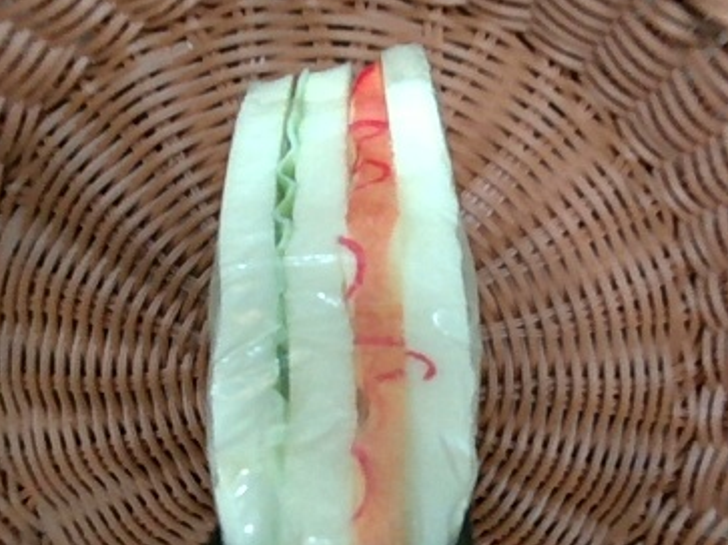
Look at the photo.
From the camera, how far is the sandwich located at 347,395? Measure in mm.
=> Maybe 137 mm.
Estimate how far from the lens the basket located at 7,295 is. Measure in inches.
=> I'd estimate 9.3 in.
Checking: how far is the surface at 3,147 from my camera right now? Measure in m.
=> Approximately 0.226 m.
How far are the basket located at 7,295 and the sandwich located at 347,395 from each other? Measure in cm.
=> Approximately 14.5 cm.
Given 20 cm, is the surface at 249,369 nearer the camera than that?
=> yes
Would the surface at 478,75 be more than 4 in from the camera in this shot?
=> yes
